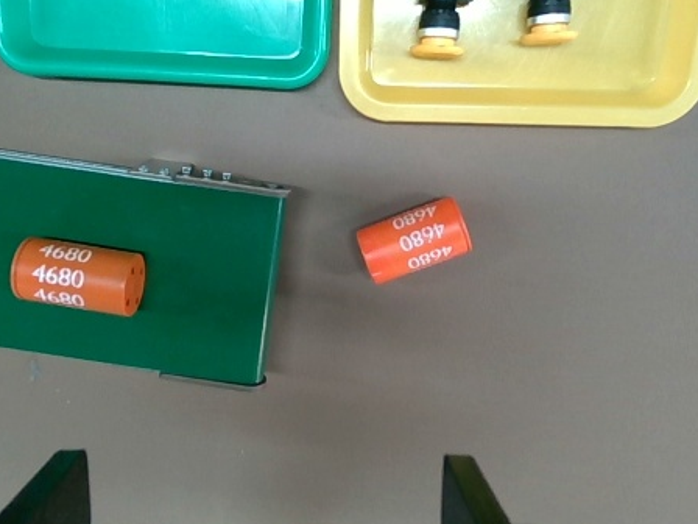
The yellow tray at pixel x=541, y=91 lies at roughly 466 mm from the camera.
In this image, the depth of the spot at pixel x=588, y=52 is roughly 460 mm.
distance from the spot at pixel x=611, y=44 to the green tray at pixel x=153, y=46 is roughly 347 mm
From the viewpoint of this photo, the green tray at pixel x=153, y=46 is 453 mm away.
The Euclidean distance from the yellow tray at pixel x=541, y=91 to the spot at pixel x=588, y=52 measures 43 mm.
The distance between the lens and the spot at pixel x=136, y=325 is 449 mm.
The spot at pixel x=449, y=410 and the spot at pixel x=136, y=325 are 284 mm apart.
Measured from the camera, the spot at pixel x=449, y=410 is 550 mm away.
